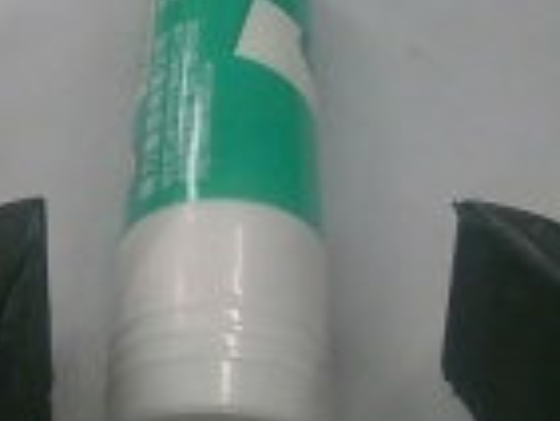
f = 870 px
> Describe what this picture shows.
A green and white tube that looks like a glue stick lies on a pale grey surface between two dark gripper fingers.
> What's the depth of the glue stick @ 224,152 in this frame? A rough figure will do.
10 cm
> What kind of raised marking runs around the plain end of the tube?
Raised rings or ridges
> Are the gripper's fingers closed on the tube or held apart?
The gripper's fingers are held apart, one on each side of the tube.
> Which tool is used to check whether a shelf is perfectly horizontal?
A spirit level
